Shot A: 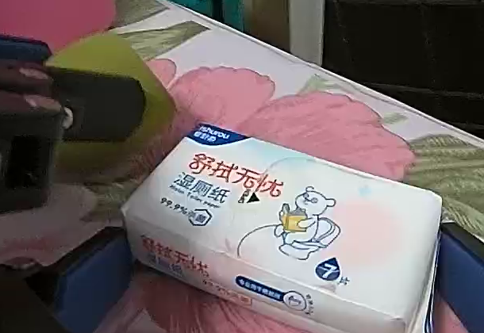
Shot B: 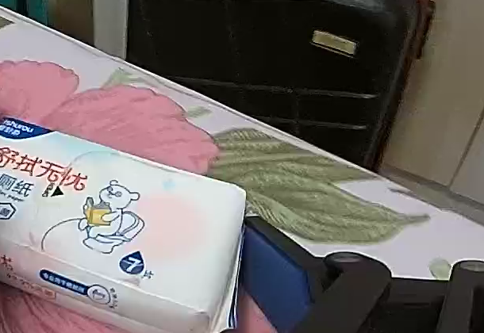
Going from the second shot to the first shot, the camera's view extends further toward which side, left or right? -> left
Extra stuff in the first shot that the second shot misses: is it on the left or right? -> left
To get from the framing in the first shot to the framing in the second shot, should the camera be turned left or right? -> right
